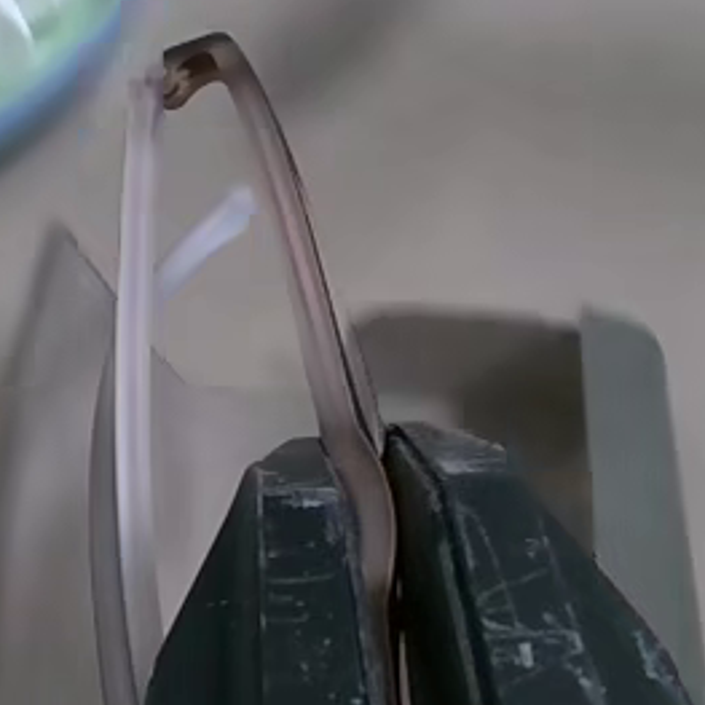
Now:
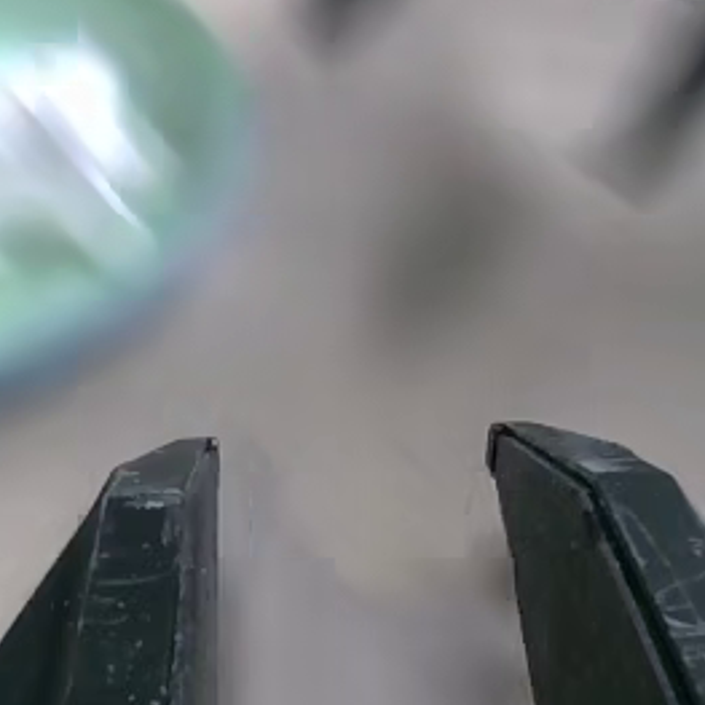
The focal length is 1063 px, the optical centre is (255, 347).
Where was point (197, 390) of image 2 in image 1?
[96, 188]
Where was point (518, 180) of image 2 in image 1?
out of view
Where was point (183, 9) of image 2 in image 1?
out of view
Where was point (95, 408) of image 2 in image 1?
out of view
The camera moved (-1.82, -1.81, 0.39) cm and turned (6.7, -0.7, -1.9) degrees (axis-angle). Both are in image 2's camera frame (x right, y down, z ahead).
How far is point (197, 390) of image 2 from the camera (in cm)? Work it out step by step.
In image 1: (96, 188)
Lens distortion: small
Corrected for the turn = (96, 188) rotated by (-6.7, 0.7, 1.9) degrees = (114, 309)
Shift in x = 114 - 197 = -83 px
Pixels from centre = 114 - 255 = -141 px
Depth = (focal length * move right - pixels from centre * move ahead) / shift = (1063 * (-1.82) - (-141) * 0.39) / (-83) = (-1934.66 - (-54.99)) / (-83) = -1879.67 / (-83) = 22.6 cm
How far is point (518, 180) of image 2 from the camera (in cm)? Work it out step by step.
In image 1: out of view, so can't triangulate
Depth ≈ 27.5 cm
